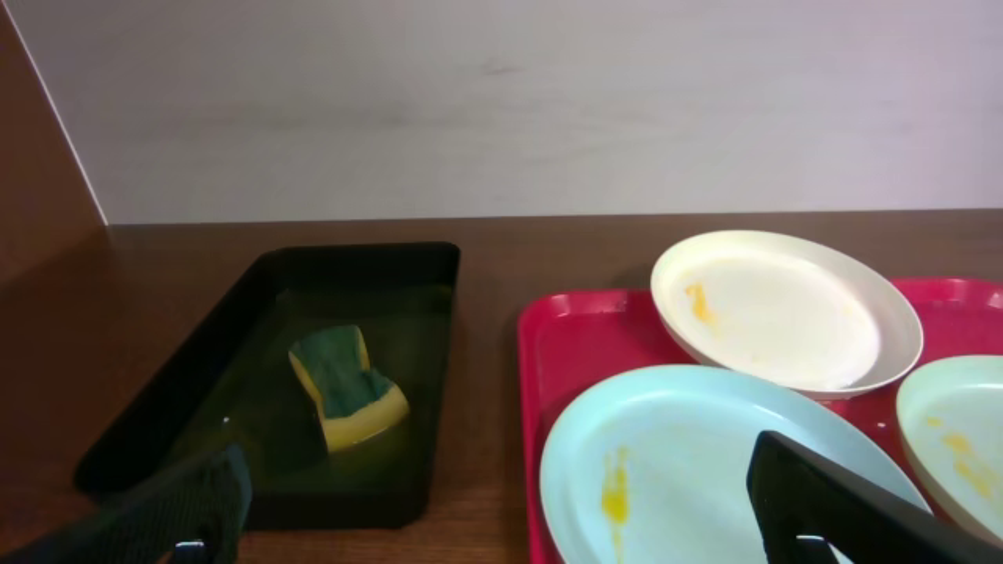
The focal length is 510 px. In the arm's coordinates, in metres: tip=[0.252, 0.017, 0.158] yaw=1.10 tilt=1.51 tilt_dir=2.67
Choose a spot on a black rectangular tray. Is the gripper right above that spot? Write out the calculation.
Black rectangular tray: pixel (224, 397)
Spot straight below the gripper: below the picture
Gap right in the picture ≈ -0.202 m
Gap up in the picture ≈ 0.206 m
Picture right, in the arm's axes = (cos(yaw), sin(yaw)) = (cos(1.10), sin(1.10)) = (0.454, 0.891)
Picture up, in the arm's axes = (-sin(yaw), cos(yaw)) = (-0.891, 0.454)
Move = gap right × picture right + gap up × picture up = -0.202 × (0.454, 0.891) + 0.206 × (-0.891, 0.454) = (-0.275, -0.086) m
New position = tip + move = (0.252, 0.017) + (-0.275, -0.086) = (-0.023, -0.069) m
Distance to move = √((-0.275)² + (-0.086)²) = 0.288 m
Lined up (within 0.02 m)? 0.288 ≥ 0.02, so no
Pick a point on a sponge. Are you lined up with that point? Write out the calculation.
Sponge: pixel (361, 400)
Spot straight below the gripper: below the picture
Gap right in the picture ≈ -0.092 m
Gap up in the picture ≈ 0.173 m
Picture right, in the arm's axes = (cos(yaw), sin(yaw)) = (cos(1.10), sin(1.10)) = (0.454, 0.891)
Picture up, in the arm's axes = (-sin(yaw), cos(yaw)) = (-0.891, 0.454)
Move = gap right × picture right + gap up × picture up = -0.092 × (0.454, 0.891) + 0.173 × (-0.891, 0.454) = (-0.196, -0.003) m
New position = tip + move = (0.252, 0.017) + (-0.196, -0.003) = (0.056, 0.014) m
Distance to move = √((-0.196)² + (-0.003)²) = 0.196 m
Lined up (within 0.02 m)? 0.196 ≥ 0.02, so no
